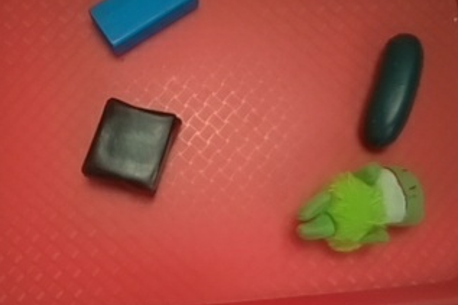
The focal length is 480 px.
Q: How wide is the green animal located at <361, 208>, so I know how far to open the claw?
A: Roughly 4.2 centimetres.
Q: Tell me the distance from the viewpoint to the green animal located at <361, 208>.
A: 25.8 centimetres.
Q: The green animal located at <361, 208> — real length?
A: It's about 7.3 centimetres long.
